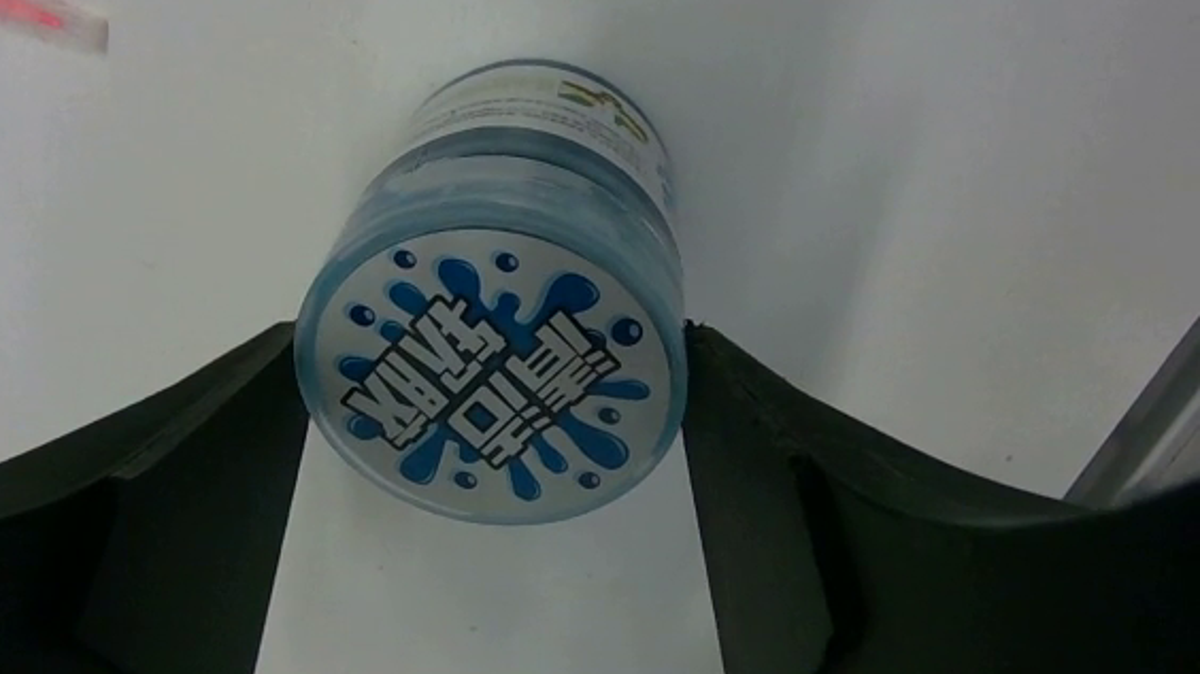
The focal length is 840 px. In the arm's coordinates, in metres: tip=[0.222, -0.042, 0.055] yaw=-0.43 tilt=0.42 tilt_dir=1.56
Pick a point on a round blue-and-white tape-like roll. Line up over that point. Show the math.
Round blue-and-white tape-like roll: at (490, 371)
Where the gripper would land: (489, 346)
Error right in the image ≈ 0.004 m
Error up in the image ≈ 0.007 m, after correcting for the viewing angle (in raw pixels, the point is below the landing spot)
Image right, in the arm's axes = (cos(yaw), sin(yaw)) = (cos(-0.43), sin(-0.43)) = (0.909, -0.417)
Image up, in the arm's axes = (-sin(yaw), cos(yaw)) = (0.417, 0.909)
Move = error right × image right + error up × image up = 0.004 × (0.909, -0.417) + 0.007 × (0.417, 0.909) = (0.007, 0.005) m
New position = tip + move = (0.222, -0.042) + (0.007, 0.005) = (0.229, -0.037) m
Distance to move = √(0.007² + 0.005²) = 0.009 m
Lined up already (within 0.02 m)? 0.009 < 0.02, so yes
